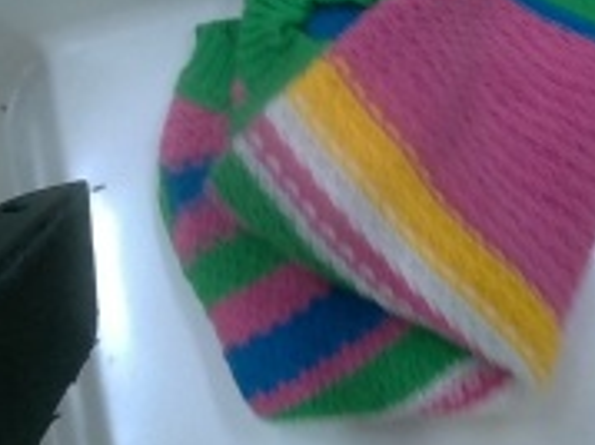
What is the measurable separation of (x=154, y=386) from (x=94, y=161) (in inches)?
2.82

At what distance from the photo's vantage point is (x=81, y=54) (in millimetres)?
233

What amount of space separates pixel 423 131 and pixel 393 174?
14mm

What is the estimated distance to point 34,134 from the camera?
0.744 feet

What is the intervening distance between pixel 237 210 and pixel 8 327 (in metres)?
0.10

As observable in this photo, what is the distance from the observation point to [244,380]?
0.609 ft

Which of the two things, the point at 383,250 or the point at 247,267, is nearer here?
the point at 383,250

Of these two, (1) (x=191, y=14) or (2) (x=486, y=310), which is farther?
(1) (x=191, y=14)

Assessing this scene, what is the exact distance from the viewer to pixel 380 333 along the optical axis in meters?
0.18

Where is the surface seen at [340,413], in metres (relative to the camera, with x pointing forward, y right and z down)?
(0.182, 0.011, 0.047)

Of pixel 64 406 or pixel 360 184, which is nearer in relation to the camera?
pixel 360 184

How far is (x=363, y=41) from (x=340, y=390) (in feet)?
0.28

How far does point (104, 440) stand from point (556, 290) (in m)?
0.13

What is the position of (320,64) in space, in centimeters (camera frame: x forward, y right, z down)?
(16.5, 0.5, -3.6)

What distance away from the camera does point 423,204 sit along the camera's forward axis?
0.556 ft

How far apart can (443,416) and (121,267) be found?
0.331 feet

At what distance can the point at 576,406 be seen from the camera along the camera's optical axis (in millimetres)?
197

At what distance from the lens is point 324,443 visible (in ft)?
0.65

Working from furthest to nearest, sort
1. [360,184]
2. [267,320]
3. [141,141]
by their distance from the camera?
[141,141] > [267,320] > [360,184]

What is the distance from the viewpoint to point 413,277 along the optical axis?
0.544ft

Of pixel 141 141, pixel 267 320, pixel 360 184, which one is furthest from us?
pixel 141 141

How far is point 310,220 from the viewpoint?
16.5 centimetres

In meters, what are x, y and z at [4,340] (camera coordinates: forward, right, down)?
(0.073, -0.029, 0.012)
